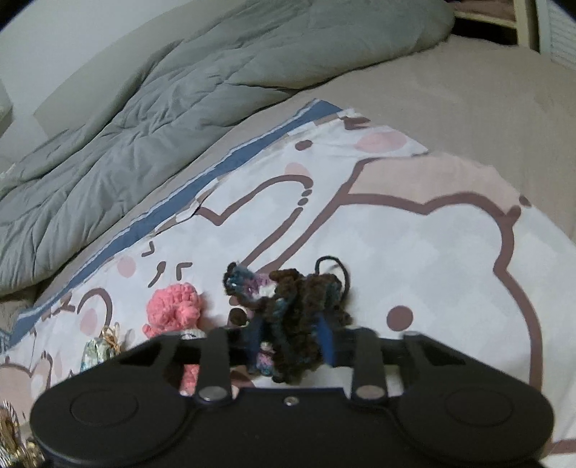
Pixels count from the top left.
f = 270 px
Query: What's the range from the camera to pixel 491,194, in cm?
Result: 18.5cm.
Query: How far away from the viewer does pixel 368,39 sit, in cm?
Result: 49.2cm.
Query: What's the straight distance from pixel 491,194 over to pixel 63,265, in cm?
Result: 80.0cm.
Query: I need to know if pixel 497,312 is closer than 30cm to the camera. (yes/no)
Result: Yes.
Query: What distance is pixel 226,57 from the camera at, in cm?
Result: 49.3cm.
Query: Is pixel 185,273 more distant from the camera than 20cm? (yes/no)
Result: Yes.
